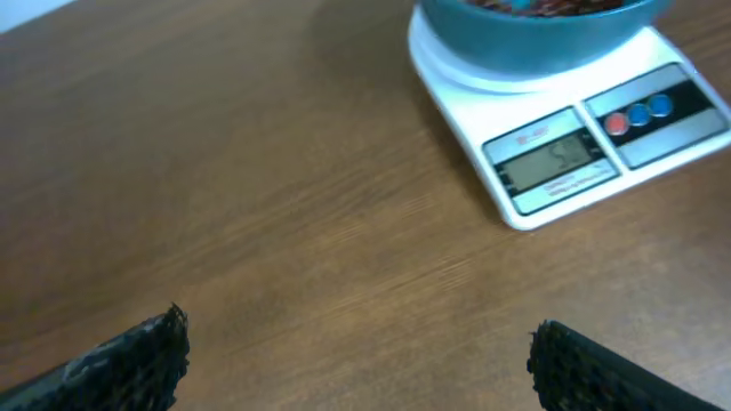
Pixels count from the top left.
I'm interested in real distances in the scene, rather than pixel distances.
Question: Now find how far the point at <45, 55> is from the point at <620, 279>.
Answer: I get 61.3 centimetres.

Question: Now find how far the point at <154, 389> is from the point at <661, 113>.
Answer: I get 30.0 centimetres.

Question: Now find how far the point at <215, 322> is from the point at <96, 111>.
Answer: I get 27.1 centimetres.

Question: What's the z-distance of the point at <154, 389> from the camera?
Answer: Around 8.2 centimetres.

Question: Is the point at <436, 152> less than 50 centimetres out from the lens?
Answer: yes

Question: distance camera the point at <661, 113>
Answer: Roughly 23.6 centimetres.

